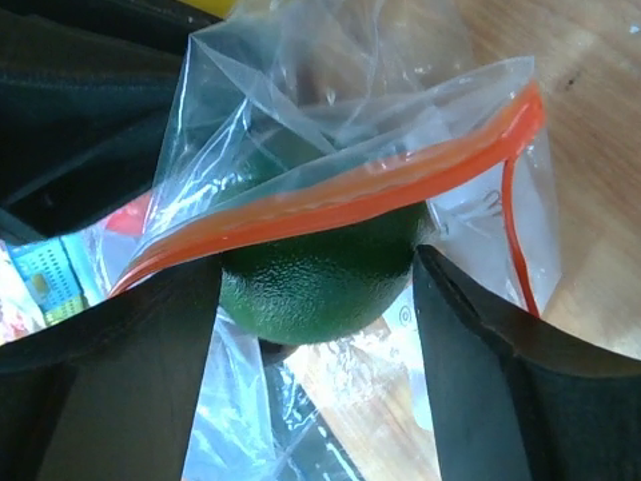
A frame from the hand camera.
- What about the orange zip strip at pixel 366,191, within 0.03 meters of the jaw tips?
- No
